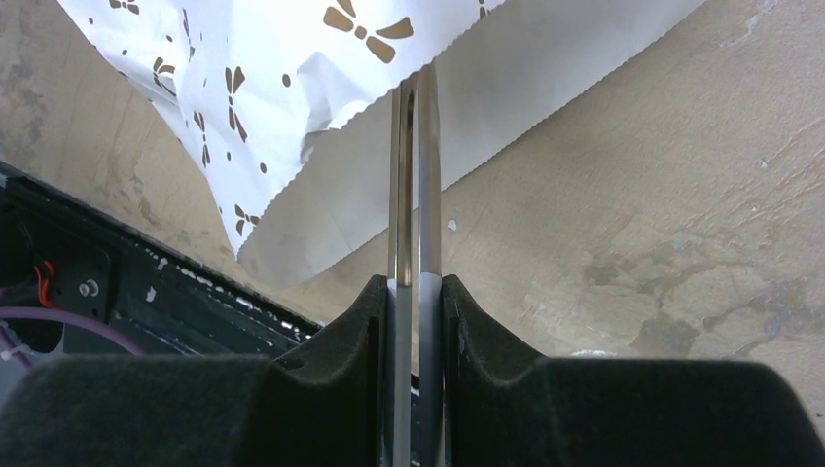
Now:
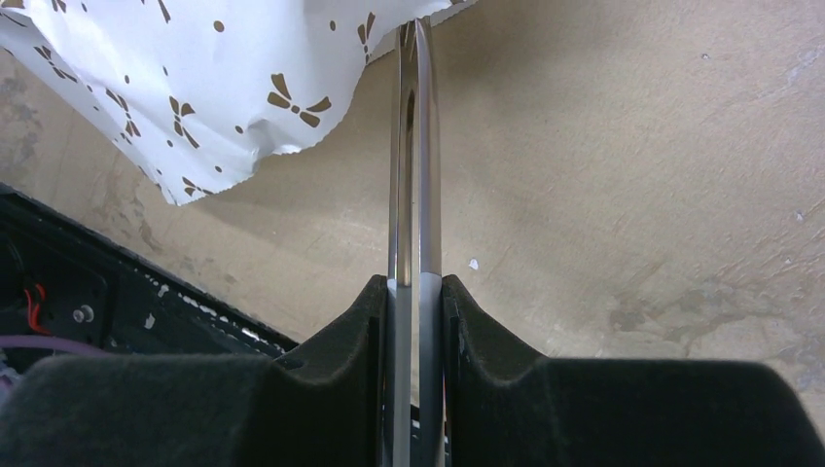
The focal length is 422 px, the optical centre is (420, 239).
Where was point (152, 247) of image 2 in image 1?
[151, 222]
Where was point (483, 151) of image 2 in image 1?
[457, 113]
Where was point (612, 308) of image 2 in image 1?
[586, 263]
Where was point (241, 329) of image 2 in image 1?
[236, 298]
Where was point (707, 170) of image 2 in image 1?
[673, 122]
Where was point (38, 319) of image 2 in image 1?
[47, 295]
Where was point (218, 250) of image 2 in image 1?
[212, 222]
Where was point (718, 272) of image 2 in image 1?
[687, 223]
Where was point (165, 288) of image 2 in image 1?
[164, 261]
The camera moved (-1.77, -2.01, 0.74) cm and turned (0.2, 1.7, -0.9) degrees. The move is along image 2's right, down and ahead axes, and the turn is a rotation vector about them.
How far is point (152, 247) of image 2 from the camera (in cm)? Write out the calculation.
Same point in image 1: (151, 222)
Lens distortion: small
With the camera's turn undone = (151, 222) rotated by (-0.2, -1.7, 0.9) degrees = (133, 219)
Parallax in y = 219 - 247 = -28 px
Pixels from centre = 219 - 239 = -20 px
Depth = (focal length × move down - pixels from centre × move ahead) / parallax = (422 × (-2.01) - (-20) × 0.74) / (-28) = (-848.22 - (-14.8)) / (-28) = -833.42 / (-28) = 29.8 cm
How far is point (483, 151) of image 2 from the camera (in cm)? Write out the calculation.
Same point in image 1: (457, 113)
Lens distortion: small
With the camera's turn undone = (457, 113) rotated by (-0.2, -1.7, 0.9) degrees = (446, 115)
Parallax in x = 446 - 483 = -37 px
Pixels from centre = 446 - 420 = 26 px
Depth = (focal length × move right - pixels from centre × move ahead) / parallax = (422 × (-1.77) - 26 × 0.74) / (-37) = (-746.94 - 19.24) / (-37) = -766.18 / (-37) = 20.7 cm
